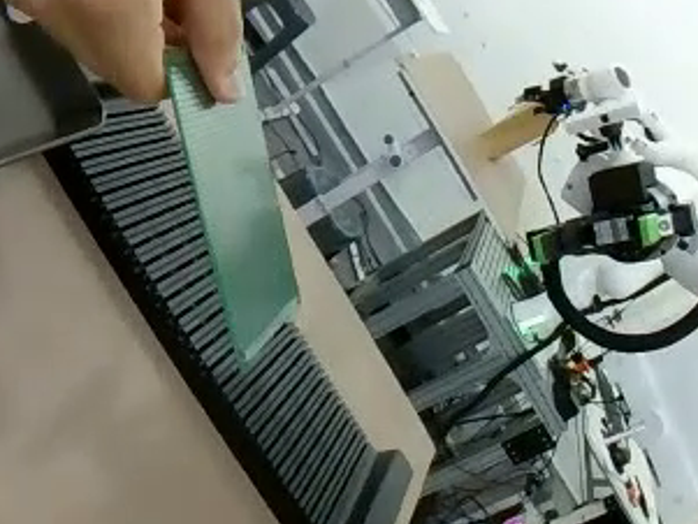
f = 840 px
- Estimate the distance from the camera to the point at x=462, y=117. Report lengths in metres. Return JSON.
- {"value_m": 2.78}
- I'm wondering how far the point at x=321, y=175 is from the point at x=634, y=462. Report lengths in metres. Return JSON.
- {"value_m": 2.18}
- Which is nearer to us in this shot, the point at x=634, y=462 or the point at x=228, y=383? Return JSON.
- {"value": "point at x=228, y=383"}
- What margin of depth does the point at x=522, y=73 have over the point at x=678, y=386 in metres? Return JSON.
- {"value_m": 1.54}
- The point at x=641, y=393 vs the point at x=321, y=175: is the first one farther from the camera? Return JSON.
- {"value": false}
